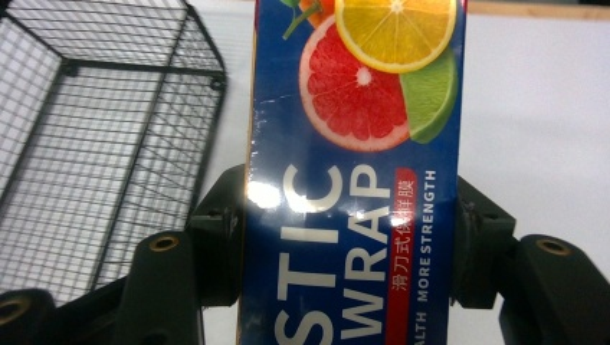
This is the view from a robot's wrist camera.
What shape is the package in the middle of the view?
It is a long rectangular box.
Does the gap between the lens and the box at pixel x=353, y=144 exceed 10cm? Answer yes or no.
No.
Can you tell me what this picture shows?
A black gripper holds a blue box of wrap with citrus fruit printed on it, above a white surface with a black wire mesh basket on the left.
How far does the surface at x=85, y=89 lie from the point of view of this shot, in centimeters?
34.9cm.
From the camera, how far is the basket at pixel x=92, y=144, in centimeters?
32.9cm.
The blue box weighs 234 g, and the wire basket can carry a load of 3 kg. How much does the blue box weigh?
The blue box weighs 234 g.
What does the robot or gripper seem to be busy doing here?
Gripping a box of wrap
